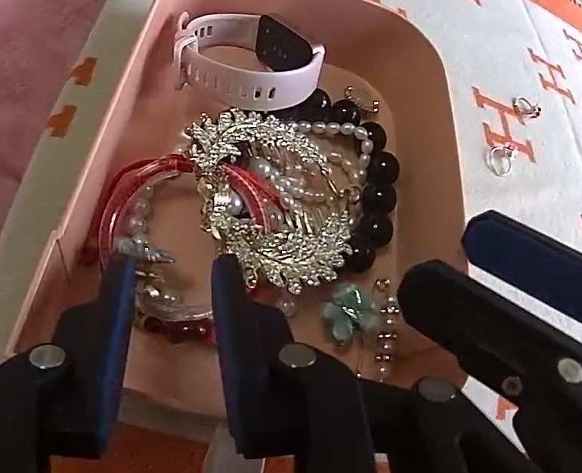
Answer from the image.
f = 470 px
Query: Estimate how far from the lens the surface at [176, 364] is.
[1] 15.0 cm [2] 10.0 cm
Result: 1
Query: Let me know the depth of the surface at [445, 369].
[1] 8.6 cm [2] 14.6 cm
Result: 2
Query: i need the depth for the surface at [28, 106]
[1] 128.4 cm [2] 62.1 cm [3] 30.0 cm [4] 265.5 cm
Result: 3
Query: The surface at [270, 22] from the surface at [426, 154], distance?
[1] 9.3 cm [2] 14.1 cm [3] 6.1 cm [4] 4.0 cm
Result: 1
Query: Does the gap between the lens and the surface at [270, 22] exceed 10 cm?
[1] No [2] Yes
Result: 2
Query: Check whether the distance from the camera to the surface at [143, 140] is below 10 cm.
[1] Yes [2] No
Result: 2
